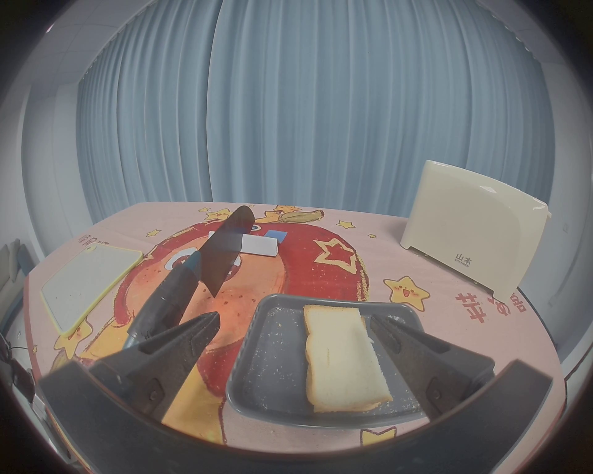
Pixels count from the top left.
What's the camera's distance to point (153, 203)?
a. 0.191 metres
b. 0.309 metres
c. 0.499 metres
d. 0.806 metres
c. 0.499 metres
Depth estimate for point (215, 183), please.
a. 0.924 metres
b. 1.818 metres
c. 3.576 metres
a. 0.924 metres
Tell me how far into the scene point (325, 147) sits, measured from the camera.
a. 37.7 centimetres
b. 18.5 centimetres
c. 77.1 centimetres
c. 77.1 centimetres
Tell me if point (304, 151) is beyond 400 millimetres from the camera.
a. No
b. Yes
b. Yes
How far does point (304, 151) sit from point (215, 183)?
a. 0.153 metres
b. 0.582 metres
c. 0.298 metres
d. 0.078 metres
b. 0.582 metres
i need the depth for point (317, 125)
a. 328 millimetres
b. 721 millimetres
b. 721 millimetres
